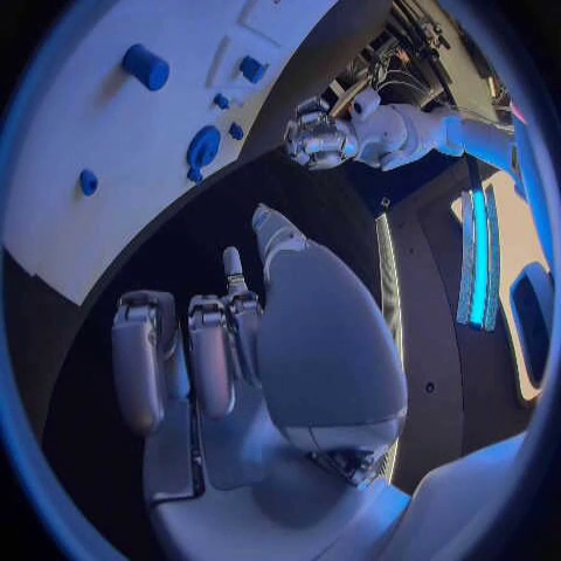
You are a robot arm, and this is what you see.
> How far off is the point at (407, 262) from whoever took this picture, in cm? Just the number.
143.4
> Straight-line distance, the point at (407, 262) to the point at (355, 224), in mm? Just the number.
722
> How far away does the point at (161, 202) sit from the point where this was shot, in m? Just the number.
0.196
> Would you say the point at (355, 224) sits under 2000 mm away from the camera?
yes
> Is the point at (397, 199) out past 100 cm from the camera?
yes
